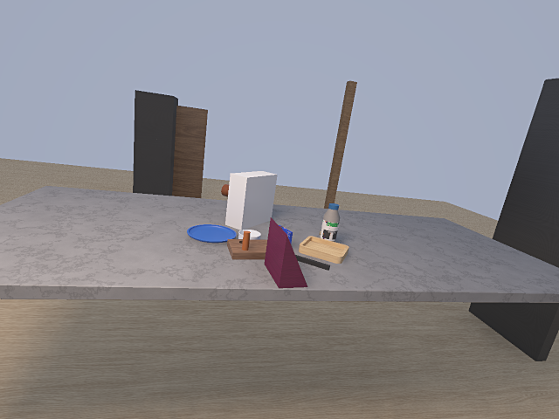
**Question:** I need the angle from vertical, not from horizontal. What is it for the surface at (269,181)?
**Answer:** 0°

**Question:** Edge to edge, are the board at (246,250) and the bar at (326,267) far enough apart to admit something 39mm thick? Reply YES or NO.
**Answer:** NO

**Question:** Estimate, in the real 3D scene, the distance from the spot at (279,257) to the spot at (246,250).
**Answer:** 139mm

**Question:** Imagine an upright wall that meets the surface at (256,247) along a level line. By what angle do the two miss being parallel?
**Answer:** 90°

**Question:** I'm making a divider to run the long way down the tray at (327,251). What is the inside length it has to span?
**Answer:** 106mm

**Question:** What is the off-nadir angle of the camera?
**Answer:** 75°

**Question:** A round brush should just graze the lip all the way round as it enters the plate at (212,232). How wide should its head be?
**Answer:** 128mm

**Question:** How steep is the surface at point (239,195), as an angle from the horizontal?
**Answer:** 90°

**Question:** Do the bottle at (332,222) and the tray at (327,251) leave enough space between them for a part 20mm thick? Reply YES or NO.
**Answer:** NO

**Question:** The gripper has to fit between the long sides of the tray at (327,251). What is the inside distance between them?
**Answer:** 89mm

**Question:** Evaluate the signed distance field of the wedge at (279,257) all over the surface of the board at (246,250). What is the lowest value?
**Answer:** 26mm

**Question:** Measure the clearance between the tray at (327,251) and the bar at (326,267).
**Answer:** 45mm

